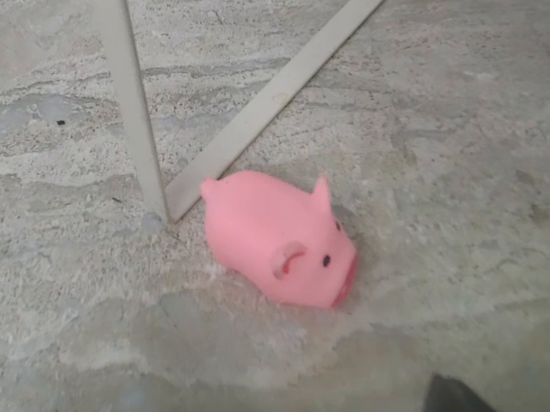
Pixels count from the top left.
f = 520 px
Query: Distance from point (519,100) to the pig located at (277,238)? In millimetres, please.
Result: 120 mm.
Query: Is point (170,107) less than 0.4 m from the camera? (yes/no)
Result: Yes.
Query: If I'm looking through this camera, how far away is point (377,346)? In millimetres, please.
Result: 164 mm.
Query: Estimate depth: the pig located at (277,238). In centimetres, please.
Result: 15.1 cm.
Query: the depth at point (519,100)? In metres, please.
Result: 0.211 m.
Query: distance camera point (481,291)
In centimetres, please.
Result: 17.3 cm.
